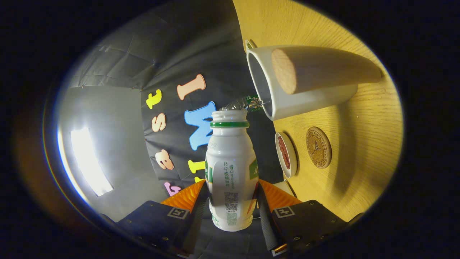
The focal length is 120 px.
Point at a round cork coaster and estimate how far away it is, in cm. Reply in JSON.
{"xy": [318, 147], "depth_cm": 18.3}
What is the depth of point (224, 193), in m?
0.099
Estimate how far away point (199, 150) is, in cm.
84.9
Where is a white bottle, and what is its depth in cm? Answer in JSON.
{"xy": [231, 169], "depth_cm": 9.5}
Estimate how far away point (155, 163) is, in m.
0.981
